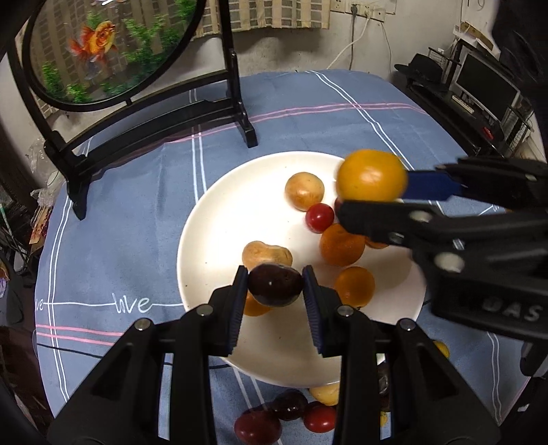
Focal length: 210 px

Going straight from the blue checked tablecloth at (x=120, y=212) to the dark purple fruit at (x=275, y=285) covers 10.9 in.
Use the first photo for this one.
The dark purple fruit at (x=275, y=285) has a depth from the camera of 4.2 in.
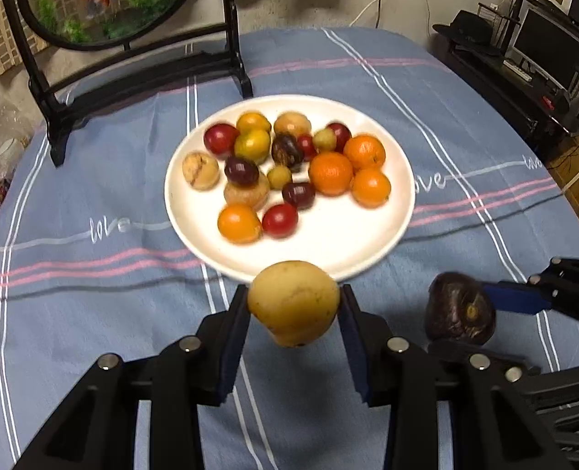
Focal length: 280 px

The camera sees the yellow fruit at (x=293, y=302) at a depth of 4.0 in.
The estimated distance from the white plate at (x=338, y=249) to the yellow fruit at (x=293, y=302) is 6.3 in.
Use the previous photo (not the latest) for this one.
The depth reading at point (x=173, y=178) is 11.2 in.
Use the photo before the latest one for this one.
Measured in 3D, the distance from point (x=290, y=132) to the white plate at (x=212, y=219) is 7.7 in.
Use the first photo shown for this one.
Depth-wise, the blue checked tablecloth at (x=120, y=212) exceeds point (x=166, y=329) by 7.4 in.
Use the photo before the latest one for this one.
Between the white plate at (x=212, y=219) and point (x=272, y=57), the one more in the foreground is the white plate at (x=212, y=219).
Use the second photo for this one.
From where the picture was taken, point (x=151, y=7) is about 10.6 in away.
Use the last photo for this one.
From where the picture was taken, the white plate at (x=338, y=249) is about 10.1 in away.
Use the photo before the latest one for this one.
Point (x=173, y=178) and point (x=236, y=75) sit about 7.3 in from each other.
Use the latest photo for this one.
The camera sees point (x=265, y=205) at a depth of 11.0 in.
